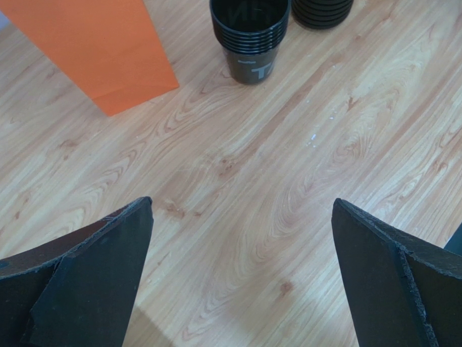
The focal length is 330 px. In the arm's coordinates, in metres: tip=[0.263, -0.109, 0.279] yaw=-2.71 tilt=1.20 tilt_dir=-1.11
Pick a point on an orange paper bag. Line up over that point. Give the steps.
Orange paper bag: pixel (84, 19)
Where the gripper would land: (257, 253)
Gap right in the image ≈ -0.161 m
Gap up in the image ≈ 0.203 m
Image right, in the arm's axes = (cos(yaw), sin(yaw)) = (cos(-2.71), sin(-2.71)) = (-0.908, -0.418)
Image up, in the arm's axes = (-sin(yaw), cos(yaw)) = (0.418, -0.908)
Move = gap right × image right + gap up × image up = -0.161 × (-0.908, -0.418) + 0.203 × (0.418, -0.908) = (0.231, -0.117) m
New position = tip + move = (0.263, -0.109) + (0.231, -0.117) = (0.494, -0.226) m
Length of the move = √(0.231² + (-0.117)²) = 0.259 m
Lined up before moving (within 0.02 m)? 0.259 ≥ 0.02, so no
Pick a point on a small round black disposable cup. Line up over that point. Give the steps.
Small round black disposable cup: pixel (248, 4)
Where the gripper would land: (257, 253)
Gap right in the image ≈ -0.009 m
Gap up in the image ≈ 0.295 m
Image right, in the arm's axes = (cos(yaw), sin(yaw)) = (cos(-2.71), sin(-2.71)) = (-0.908, -0.418)
Image up, in the arm's axes = (-sin(yaw), cos(yaw)) = (0.418, -0.908)
Move = gap right × image right + gap up × image up = -0.009 × (-0.908, -0.418) + 0.295 × (0.418, -0.908) = (0.131, -0.264) m
New position = tip + move = (0.263, -0.109) + (0.131, -0.264) = (0.394, -0.373) m
Length of the move = √(0.131² + (-0.264)²) = 0.295 m
Lined up before moving (within 0.02 m)? 0.295 ≥ 0.02, so no
